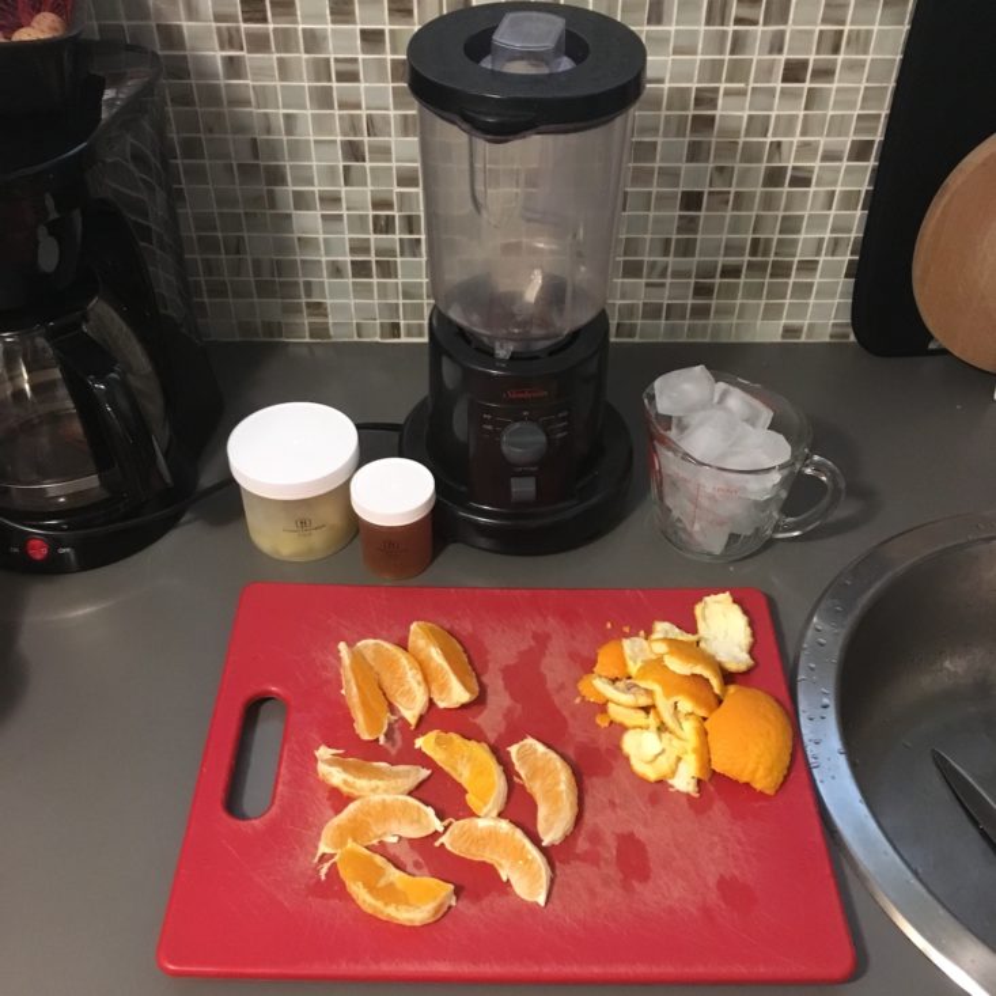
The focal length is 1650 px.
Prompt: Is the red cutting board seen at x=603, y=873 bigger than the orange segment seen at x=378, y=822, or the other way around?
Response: The red cutting board

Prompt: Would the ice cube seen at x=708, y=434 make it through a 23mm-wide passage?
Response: No

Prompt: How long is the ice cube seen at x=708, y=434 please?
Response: 52mm

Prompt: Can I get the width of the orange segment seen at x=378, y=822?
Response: 27mm

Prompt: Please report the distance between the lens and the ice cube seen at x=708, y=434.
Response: 1096mm

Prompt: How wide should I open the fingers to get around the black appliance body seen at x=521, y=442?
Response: 182mm

